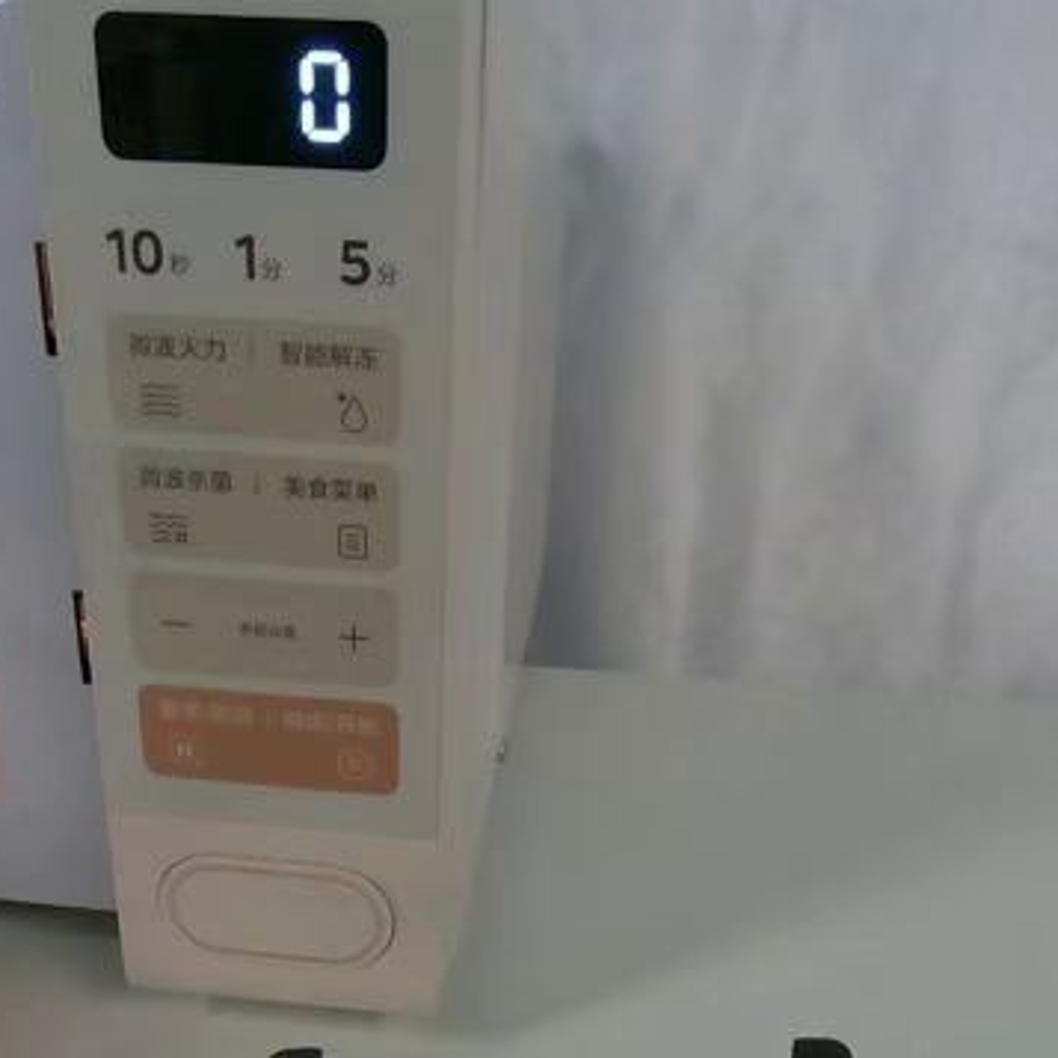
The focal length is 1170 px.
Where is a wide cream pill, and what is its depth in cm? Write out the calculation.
Position in the image: (277, 920)
Edge pixels: (157, 901), (396, 921)
Apparent size = sqrt((396 - 157)^2 + (921 - 901)^2) = 240 px
Actual size: about 5.8 cm
Depth = focal length * actual size / apparent size = 1170 * 5.8 / 240 = 28.3 cm
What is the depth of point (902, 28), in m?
0.480
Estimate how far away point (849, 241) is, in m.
0.516
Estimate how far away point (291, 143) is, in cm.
20.8
